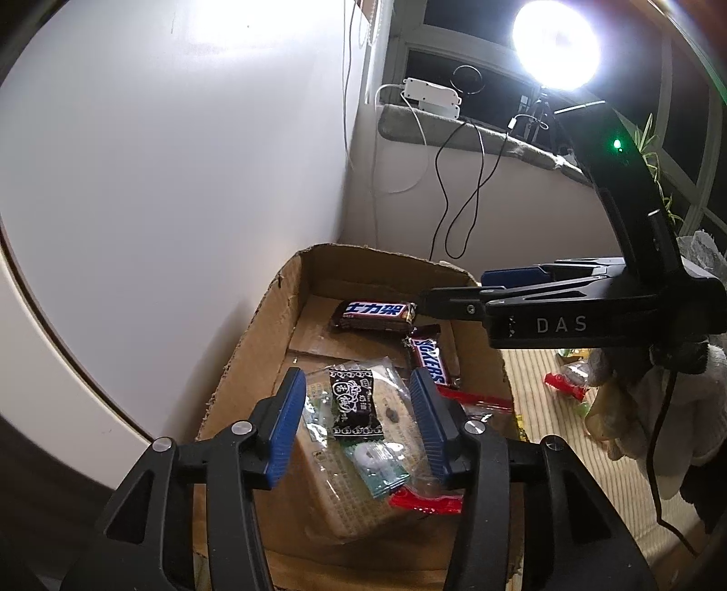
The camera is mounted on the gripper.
The point at (269, 300) is at a depth of 201 millimeters.
The Euclidean distance from the point at (269, 300) to the point at (381, 272) measures 117 millimeters.
Depth comparison of the point at (484, 337) and the point at (139, 419): the farther is the point at (484, 337).
From the lens, the point at (153, 154) is about 93 millimeters away.
